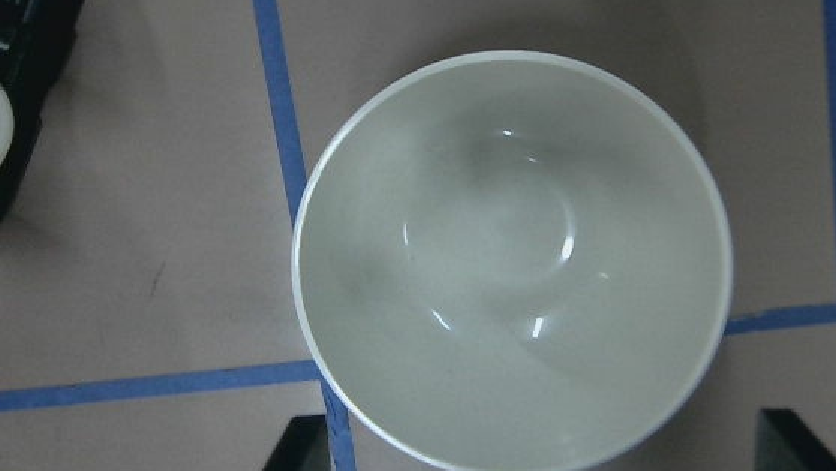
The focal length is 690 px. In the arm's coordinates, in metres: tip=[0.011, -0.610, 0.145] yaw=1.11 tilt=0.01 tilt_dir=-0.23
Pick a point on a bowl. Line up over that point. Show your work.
Bowl: at (514, 251)
Going straight down, the gripper lands at: (512, 264)
Error right in the image ≈ 0.001 m
Error up in the image ≈ 0.006 m
Image right, in the arm's axes = (cos(yaw), sin(yaw)) = (cos(1.11), sin(1.11)) = (0.445, 0.896)
Image up, in the arm's axes = (-sin(yaw), cos(yaw)) = (-0.896, 0.445)
Move = error right · image right + error up · image up = 0.001 · (0.445, 0.896) + 0.006 · (-0.896, 0.445) = (-0.005, 0.004) m
Target = tip + move = (0.011, -0.610) + (-0.005, 0.004) = (0.006, -0.606) m
Length of the move = √((-0.005)² + 0.004²) = 0.006 m
Lined up already (within 0.02 m)? 0.006 < 0.02, so yes
